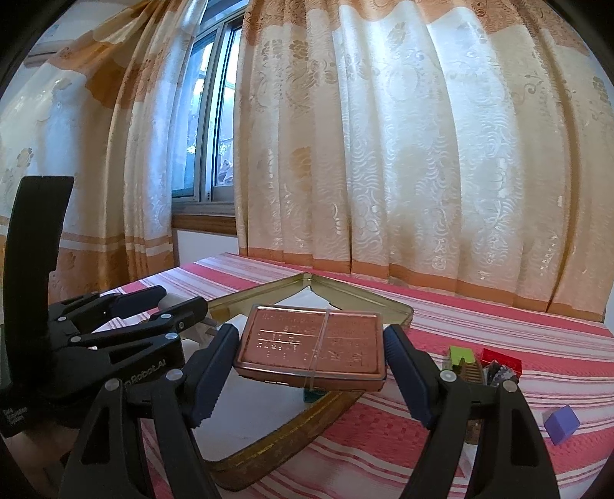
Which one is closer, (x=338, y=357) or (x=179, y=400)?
(x=179, y=400)

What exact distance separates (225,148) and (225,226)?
37.3cm

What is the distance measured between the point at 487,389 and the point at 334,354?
7.2 centimetres

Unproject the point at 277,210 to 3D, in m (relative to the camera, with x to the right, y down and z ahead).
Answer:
(-0.081, -0.137, 0.576)

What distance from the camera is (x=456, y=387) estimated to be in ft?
0.208

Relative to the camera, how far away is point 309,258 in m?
0.586

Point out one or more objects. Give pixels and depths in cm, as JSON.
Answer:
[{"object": "red striped cloth", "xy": [479, 334], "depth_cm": 29.6}, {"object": "copper-coloured tin", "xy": [313, 340], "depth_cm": 11.3}]

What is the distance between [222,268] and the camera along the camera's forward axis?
22.04 inches

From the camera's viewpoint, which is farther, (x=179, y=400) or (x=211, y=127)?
(x=211, y=127)

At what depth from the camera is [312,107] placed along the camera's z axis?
0.448 m

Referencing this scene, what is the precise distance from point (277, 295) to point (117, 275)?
3.447 feet

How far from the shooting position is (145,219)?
29.47 inches

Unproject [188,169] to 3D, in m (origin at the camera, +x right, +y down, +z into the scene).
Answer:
(-0.564, -0.442, 0.925)

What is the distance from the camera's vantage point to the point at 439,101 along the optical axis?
1.074ft

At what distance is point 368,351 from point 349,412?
12.4 cm

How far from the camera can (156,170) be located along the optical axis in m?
0.727

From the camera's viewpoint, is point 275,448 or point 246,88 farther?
point 246,88

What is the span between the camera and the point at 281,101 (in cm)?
47.0
